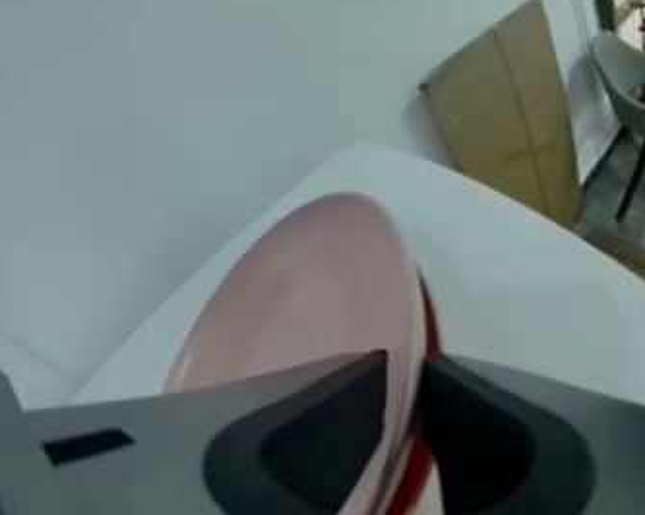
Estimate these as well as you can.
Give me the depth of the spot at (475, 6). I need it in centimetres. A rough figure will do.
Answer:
49 centimetres
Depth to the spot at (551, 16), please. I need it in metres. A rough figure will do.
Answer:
0.54 metres
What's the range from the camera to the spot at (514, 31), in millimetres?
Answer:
514 millimetres
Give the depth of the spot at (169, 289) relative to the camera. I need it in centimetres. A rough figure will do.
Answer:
62 centimetres
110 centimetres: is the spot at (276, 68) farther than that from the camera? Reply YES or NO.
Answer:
NO
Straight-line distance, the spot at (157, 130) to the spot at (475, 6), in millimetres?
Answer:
770 millimetres
